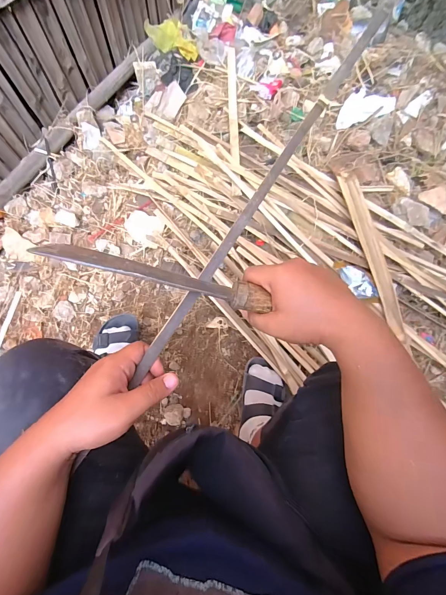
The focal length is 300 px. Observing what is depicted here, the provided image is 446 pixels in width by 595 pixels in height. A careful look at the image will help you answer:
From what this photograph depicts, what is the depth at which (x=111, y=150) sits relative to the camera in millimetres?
907

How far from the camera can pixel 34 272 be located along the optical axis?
770 mm

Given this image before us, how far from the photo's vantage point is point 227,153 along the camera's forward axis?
87.4 cm

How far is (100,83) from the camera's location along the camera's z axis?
3.085 feet

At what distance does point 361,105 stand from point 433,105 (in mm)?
209

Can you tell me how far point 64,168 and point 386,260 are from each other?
3.014 ft

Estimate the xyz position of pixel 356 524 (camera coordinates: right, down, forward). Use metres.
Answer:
(0.138, 0.237, 0.307)

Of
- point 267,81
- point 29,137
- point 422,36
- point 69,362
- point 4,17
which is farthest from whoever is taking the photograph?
point 422,36

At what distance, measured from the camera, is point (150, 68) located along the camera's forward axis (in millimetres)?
1019

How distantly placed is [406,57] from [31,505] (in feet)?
4.827

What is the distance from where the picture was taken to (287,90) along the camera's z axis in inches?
37.68

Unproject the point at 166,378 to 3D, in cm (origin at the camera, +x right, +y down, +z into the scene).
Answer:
(-5.8, 8.3, 29.6)

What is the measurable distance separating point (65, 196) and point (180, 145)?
366 millimetres

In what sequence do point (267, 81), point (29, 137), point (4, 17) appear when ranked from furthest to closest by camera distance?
point (267, 81) > point (29, 137) > point (4, 17)

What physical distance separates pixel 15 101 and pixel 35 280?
1.493 feet

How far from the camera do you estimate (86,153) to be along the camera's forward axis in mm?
909

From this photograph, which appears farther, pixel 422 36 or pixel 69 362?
pixel 422 36

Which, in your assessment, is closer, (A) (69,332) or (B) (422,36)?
(A) (69,332)

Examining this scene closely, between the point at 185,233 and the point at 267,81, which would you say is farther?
the point at 267,81

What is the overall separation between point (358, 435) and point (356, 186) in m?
0.715

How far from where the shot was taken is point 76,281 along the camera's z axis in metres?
0.804

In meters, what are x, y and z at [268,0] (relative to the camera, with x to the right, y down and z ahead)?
(0.145, -0.986, 1.096)

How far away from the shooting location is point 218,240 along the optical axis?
856 mm
